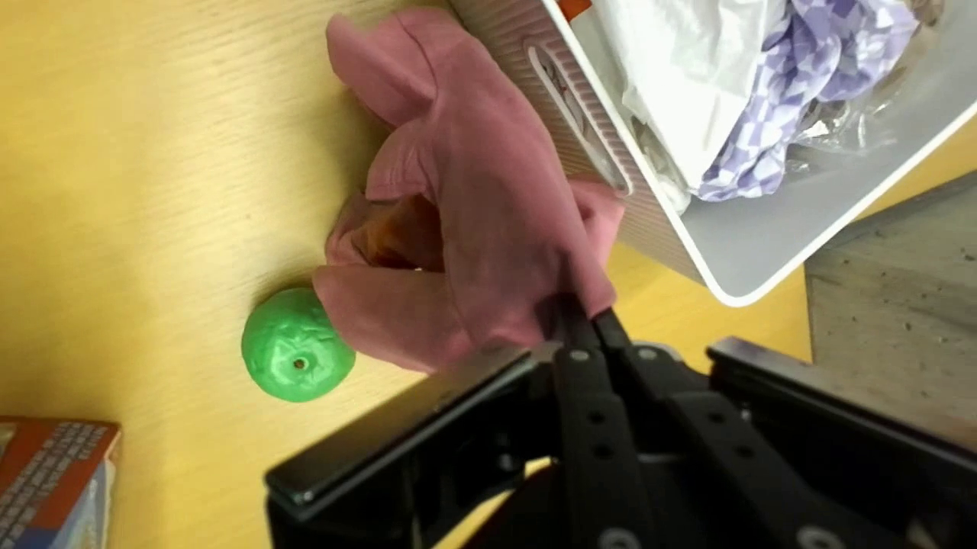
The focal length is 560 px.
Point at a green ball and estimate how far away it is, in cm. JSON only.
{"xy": [300, 359], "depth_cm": 36.5}
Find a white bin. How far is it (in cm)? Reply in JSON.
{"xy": [741, 241], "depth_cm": 37.9}
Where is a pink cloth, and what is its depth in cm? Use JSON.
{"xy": [473, 214], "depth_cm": 17.9}
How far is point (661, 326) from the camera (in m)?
0.52
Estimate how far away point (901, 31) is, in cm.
31.5
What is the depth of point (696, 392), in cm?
10.6
